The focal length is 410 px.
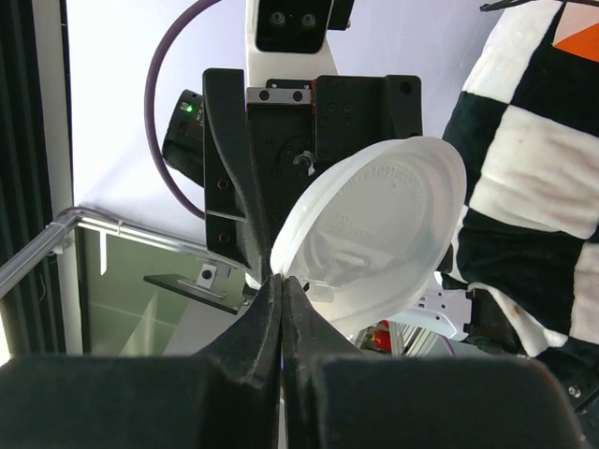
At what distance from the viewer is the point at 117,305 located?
3.201m

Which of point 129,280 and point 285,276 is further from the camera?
point 129,280

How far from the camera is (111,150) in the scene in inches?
32.55

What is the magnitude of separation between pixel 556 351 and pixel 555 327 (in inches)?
1.46

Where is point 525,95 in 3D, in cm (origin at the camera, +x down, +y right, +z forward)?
(-16.0, 28.1, 51.1)

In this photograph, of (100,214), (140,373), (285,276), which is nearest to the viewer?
(140,373)

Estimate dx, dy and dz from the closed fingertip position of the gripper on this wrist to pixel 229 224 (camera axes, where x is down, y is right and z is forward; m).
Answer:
(-0.020, -0.033, 0.076)

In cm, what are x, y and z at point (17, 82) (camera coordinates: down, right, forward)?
(-70.8, -140.9, 195.8)

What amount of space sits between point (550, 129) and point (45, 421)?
579 mm

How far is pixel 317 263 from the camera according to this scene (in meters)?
0.169

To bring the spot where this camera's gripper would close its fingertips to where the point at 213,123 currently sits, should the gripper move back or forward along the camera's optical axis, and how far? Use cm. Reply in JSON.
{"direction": "forward", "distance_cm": 5.7}

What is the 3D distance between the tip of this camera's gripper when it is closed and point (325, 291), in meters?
0.034

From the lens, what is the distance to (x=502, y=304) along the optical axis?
1.806 ft

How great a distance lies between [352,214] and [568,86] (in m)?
0.451

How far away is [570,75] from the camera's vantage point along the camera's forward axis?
1.550 ft

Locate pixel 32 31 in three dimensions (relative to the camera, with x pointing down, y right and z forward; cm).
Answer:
(-95.9, -132.6, 195.1)

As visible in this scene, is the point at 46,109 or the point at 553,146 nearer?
the point at 553,146

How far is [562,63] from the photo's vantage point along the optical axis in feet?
1.563

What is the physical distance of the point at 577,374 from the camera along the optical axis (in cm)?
52.9

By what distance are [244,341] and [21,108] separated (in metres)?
2.471

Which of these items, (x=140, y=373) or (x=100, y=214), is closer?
(x=140, y=373)

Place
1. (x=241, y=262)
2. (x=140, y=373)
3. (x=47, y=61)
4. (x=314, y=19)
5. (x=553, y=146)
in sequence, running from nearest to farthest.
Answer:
(x=140, y=373)
(x=241, y=262)
(x=314, y=19)
(x=553, y=146)
(x=47, y=61)

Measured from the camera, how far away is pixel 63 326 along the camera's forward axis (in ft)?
9.794

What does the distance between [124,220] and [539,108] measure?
2.669 ft

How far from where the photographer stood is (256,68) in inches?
9.68

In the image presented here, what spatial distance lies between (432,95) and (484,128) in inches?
7.39

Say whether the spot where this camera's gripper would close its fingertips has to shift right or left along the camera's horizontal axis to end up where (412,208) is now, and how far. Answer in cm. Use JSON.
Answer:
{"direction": "right", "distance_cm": 5.3}
